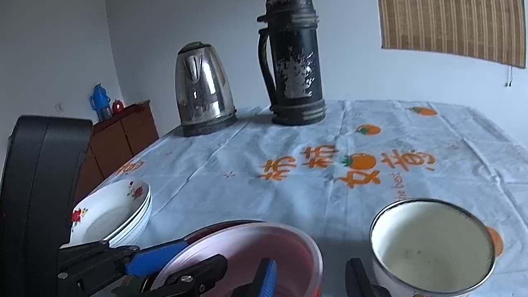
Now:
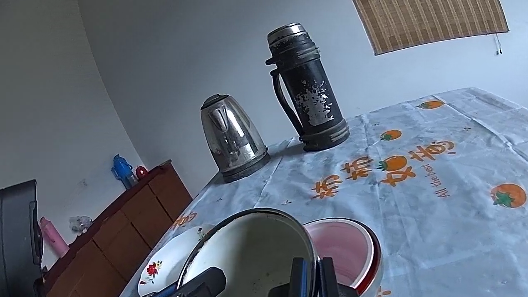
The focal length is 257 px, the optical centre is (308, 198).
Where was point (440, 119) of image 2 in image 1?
[427, 128]
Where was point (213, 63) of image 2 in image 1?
[217, 13]
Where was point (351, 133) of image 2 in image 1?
[326, 117]
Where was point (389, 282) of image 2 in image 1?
out of view
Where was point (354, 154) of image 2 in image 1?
[321, 140]
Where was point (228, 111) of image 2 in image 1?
[204, 61]
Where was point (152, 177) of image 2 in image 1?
[126, 114]
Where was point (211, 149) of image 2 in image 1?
[178, 98]
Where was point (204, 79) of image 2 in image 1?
[203, 27]
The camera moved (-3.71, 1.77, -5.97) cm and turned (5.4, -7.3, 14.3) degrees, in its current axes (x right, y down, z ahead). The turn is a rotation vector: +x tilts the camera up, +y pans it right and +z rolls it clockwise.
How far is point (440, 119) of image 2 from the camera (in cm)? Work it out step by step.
In image 1: (427, 128)
Lens distortion: too large to triangulate
Estimated depth ~ 54.2 cm
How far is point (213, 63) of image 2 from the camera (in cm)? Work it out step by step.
In image 1: (217, 13)
Lens distortion: too large to triangulate
Estimated depth ~ 177.3 cm
